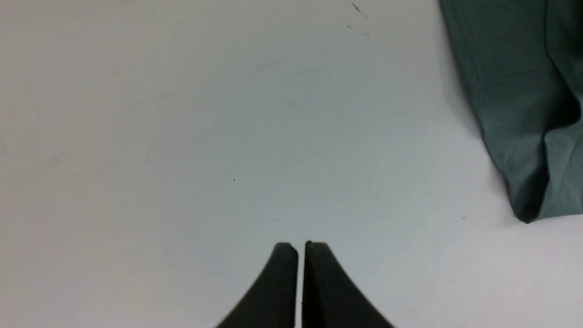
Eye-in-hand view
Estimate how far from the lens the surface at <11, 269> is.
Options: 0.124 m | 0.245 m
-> 0.245 m
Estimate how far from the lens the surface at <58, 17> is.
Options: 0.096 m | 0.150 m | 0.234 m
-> 0.234 m
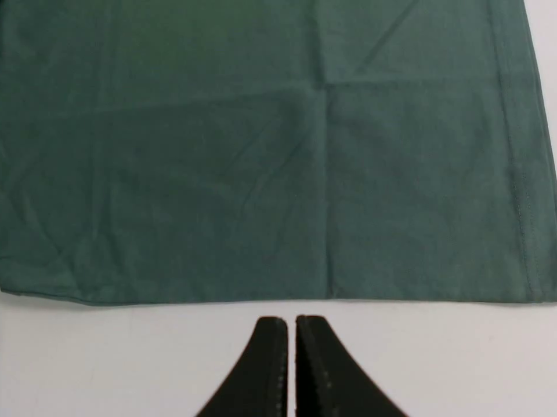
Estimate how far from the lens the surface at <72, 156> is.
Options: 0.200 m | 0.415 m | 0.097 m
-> 0.415 m
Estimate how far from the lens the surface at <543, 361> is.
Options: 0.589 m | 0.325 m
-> 0.325 m
